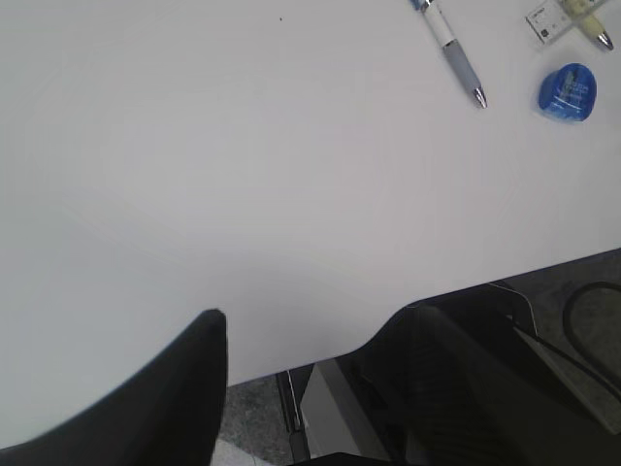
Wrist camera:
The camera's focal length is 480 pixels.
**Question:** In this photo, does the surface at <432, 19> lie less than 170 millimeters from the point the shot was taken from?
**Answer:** No.

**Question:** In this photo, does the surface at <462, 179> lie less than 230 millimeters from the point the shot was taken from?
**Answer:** No.

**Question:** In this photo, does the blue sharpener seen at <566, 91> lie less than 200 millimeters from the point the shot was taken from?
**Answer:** No.

